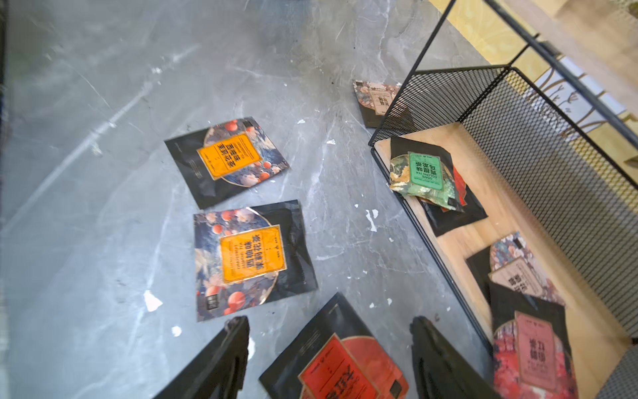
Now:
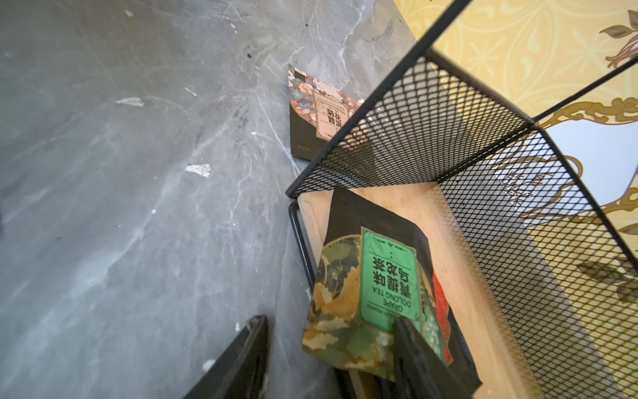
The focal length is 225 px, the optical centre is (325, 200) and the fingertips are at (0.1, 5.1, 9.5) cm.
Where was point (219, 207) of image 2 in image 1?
[343, 155]
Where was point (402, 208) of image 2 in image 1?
[431, 140]
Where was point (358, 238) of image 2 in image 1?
[406, 155]
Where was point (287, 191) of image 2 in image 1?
[368, 143]
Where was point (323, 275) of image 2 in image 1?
[392, 169]
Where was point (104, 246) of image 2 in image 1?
[313, 171]
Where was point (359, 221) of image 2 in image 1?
[406, 149]
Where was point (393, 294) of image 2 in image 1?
[427, 173]
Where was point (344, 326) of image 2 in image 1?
[405, 184]
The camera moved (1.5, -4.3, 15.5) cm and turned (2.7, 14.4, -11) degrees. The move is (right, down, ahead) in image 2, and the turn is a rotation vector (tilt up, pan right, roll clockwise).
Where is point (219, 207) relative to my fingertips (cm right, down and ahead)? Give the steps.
In image 1: (343, 155)
Lens distortion: small
Corrected for the turn = (343, 155) rotated by (-2.7, -14.4, 11) degrees = (294, 164)
Parallax in x = 294 - 219 = 75 px
Pixels from centre = 294 - 325 = -31 px
Depth = (focal length * move right - pixels from centre * move ahead) / parallax = (225 * 1.5 - (-31) * 15.5) / 75 = (337.5 - (-480.5)) / 75 = 818 / 75 = 10.9 cm
Right of the camera = (x - centre x) * depth / focal length = (219 - 325) * 10.9 / 225 = -5.1 cm
Down from the camera = (y - centre y) * depth / focal length = (207 - 200) * 10.9 / 225 = 0.3 cm
Offset = (right, down, depth) - fingertips = (-5.1, 0.3, 10.9) - (0.1, 5.1, 9.5) = (-5.2, -4.8, 1.4) cm
Between the fingers? no
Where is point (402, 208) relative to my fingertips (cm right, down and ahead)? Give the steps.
In image 1: (431, 140)
Lens distortion: small, but non-square pixels can throw off triangulation
Depth by eye ~ 18.3 cm
Right of the camera = (x - centre x) * depth / focal length = (402 - 325) * 18.3 / 225 = 6.3 cm
Down from the camera = (y - centre y) * depth / focal length = (208 - 200) * 18.3 / 225 = 0.7 cm
Offset = (right, down, depth) - fingertips = (6.3, 0.7, 18.3) - (0.1, 5.1, 9.5) = (6.2, -4.4, 8.8) cm
Between the fingers? no
